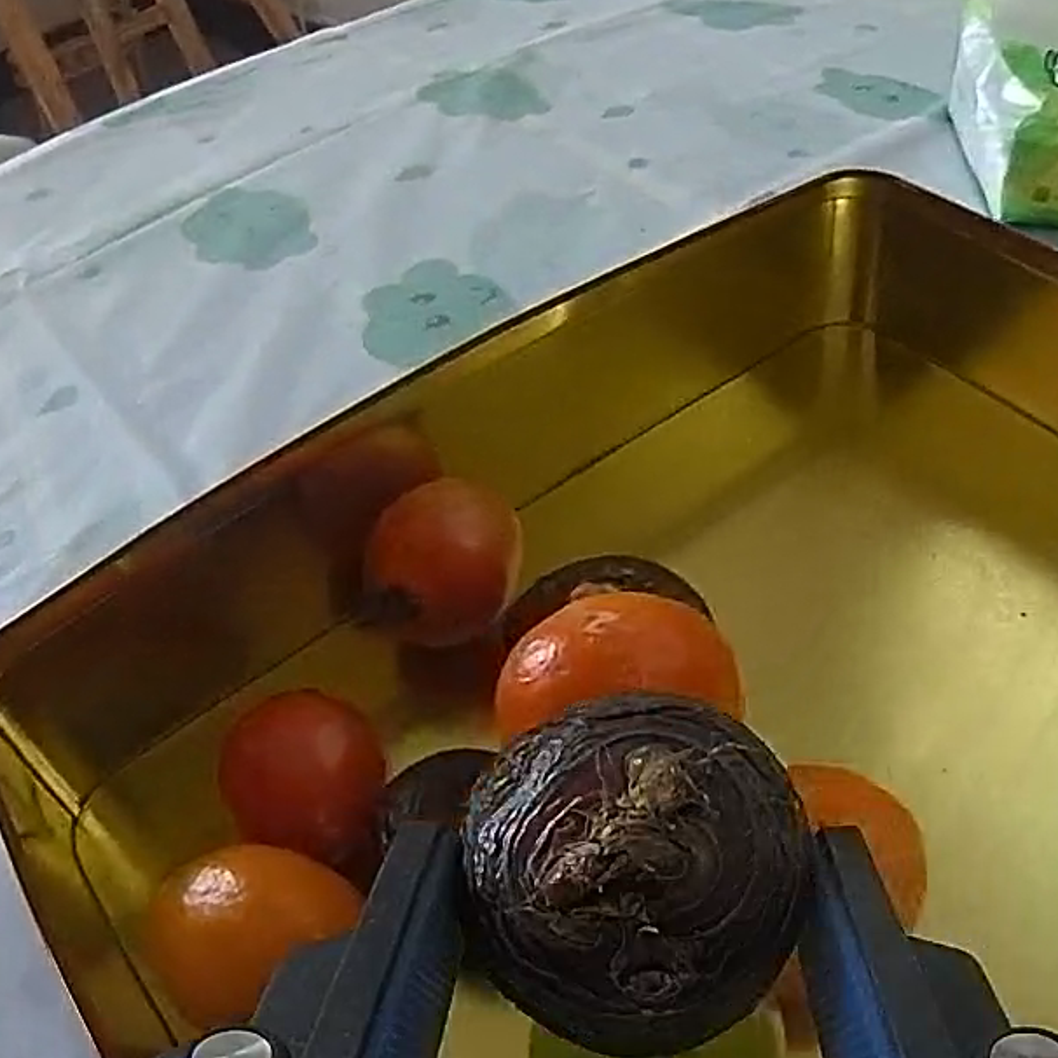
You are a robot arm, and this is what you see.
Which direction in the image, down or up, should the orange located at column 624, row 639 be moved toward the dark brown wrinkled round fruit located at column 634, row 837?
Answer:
down
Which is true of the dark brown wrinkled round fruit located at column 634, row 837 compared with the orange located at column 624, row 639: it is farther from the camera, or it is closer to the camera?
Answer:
closer
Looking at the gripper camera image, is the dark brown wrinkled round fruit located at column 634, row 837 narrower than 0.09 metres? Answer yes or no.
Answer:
Yes.
